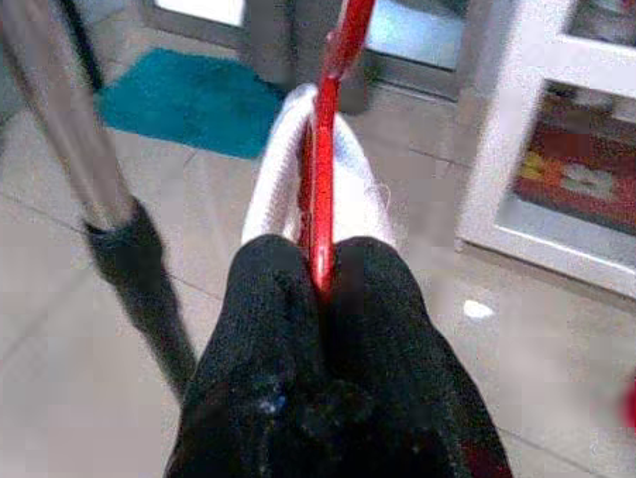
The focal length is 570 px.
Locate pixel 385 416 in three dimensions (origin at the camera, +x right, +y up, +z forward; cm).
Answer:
(0.7, -1.9, 6.4)

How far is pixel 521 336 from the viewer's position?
0.977 m

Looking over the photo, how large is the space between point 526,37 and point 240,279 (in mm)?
745

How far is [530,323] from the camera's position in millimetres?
988

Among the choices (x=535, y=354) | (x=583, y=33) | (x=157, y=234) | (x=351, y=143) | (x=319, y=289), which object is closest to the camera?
(x=319, y=289)

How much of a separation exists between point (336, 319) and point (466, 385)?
19 millimetres

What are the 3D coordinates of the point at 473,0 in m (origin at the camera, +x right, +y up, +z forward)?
(0.306, 0.473, 1.142)

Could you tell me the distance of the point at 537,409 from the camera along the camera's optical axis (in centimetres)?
90.8

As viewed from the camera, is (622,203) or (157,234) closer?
(157,234)

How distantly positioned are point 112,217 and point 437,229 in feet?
3.124

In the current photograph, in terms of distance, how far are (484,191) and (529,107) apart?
168 mm

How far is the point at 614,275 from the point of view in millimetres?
933

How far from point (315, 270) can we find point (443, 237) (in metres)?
1.043

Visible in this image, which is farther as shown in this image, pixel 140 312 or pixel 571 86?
pixel 571 86

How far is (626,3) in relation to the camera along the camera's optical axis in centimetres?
69.4

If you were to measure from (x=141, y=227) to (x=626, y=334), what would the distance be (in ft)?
3.112

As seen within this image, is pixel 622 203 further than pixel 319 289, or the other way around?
pixel 622 203

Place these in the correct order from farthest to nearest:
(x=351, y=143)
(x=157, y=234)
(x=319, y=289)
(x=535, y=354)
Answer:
(x=535, y=354), (x=157, y=234), (x=351, y=143), (x=319, y=289)

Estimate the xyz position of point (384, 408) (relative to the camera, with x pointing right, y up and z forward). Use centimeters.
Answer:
(0.7, -1.9, 6.5)

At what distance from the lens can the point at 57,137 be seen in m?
0.178

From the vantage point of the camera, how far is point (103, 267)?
0.745 ft

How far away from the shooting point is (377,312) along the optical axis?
7.4cm

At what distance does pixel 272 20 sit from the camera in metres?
1.093
